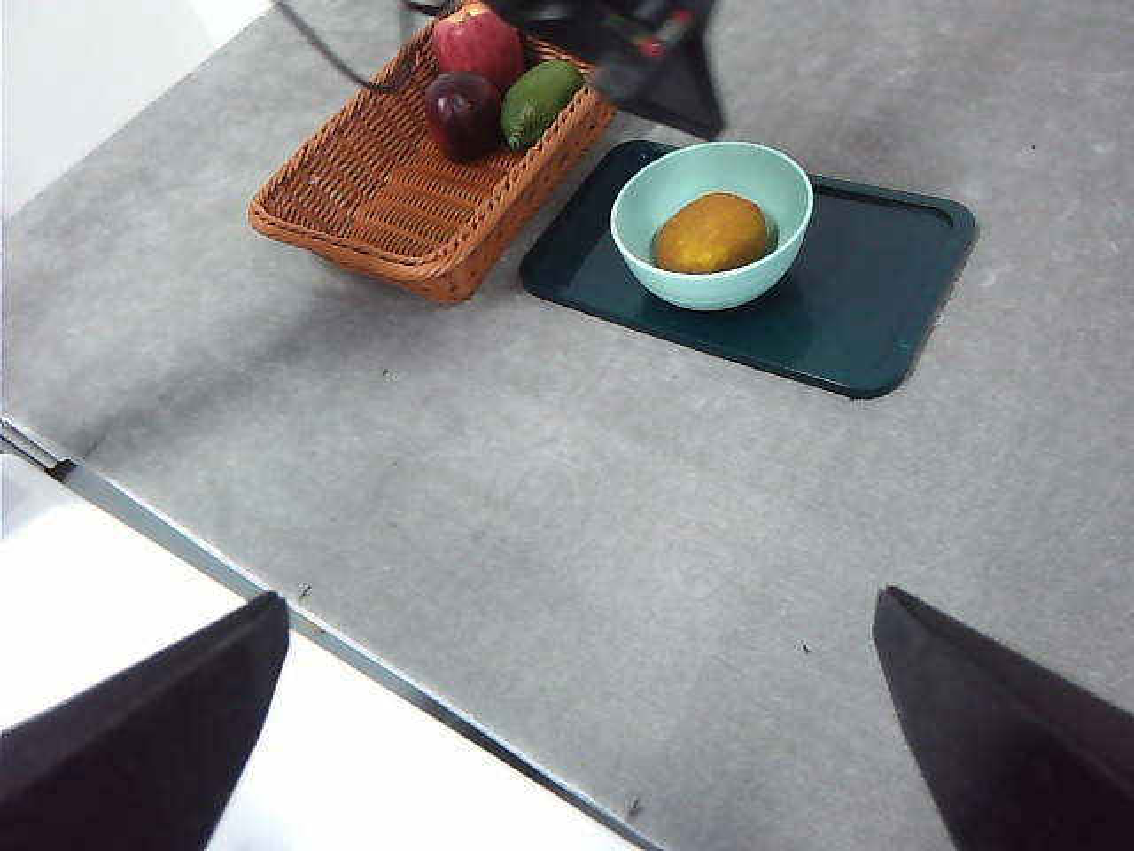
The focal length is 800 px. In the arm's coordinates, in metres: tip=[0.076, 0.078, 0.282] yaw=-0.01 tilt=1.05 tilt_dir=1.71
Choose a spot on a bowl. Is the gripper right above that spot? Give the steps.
Bowl: at (746, 169)
Going straight down, the gripper lands: below the picture
Offset right in the picture ~ 0.053 m
Offset up in the picture ~ 0.388 m
Picture right, in the arm's axes = (cos(yaw), sin(yaw)) = (cos(-0.01), sin(-0.01)) = (1.000, -0.010)
Picture up, in the arm's axes = (-sin(yaw), cos(yaw)) = (0.010, 1.000)
Move = offset right * picture right + offset up * picture up = 0.053 * (1.000, -0.010) + 0.388 * (0.010, 1.000) = (0.057, 0.387) m
New position = tip + move = (0.076, 0.078) + (0.057, 0.387) = (0.133, 0.465) m
Distance to move = sqrt(0.057**2 + 0.387**2) = 0.391 m
Lined up (within 0.02 m)? 0.391 >= 0.02, so no
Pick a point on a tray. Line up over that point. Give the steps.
Tray: at (844, 323)
Going straight down, the gripper lands: below the picture
Offset right in the picture ~ 0.095 m
Offset up in the picture ~ 0.292 m
Picture right, in the arm's axes = (cos(yaw), sin(yaw)) = (cos(-0.01), sin(-0.01)) = (1.000, -0.010)
Picture up, in the arm's axes = (-sin(yaw), cos(yaw)) = (0.010, 1.000)
Move = offset right * picture right + offset up * picture up = 0.095 * (1.000, -0.010) + 0.292 * (0.010, 1.000) = (0.098, 0.291) m
New position = tip + move = (0.076, 0.078) + (0.098, 0.291) = (0.174, 0.369) m
Distance to move = sqrt(0.098**2 + 0.291**2) = 0.307 m
Lined up already (within 0.02 m)? 0.307 >= 0.02, so no
